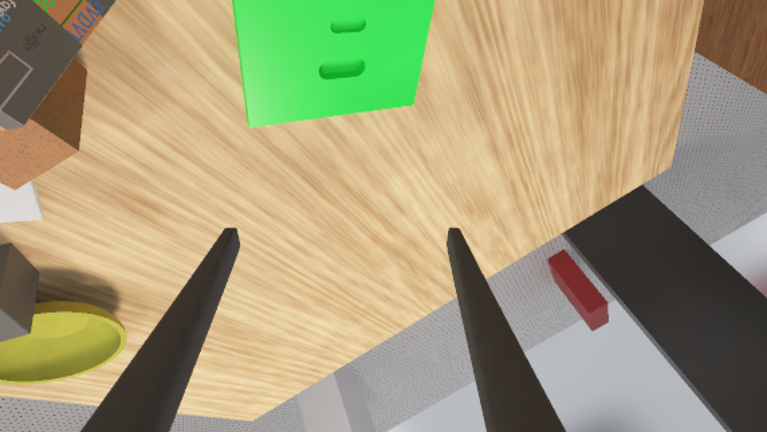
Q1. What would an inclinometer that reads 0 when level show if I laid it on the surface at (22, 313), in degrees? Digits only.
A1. 90

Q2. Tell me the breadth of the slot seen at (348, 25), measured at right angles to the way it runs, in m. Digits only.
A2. 0.01

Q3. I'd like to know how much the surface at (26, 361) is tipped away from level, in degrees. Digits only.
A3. 44

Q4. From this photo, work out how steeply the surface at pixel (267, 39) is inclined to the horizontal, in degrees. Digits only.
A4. 0

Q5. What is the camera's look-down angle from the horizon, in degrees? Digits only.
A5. 35

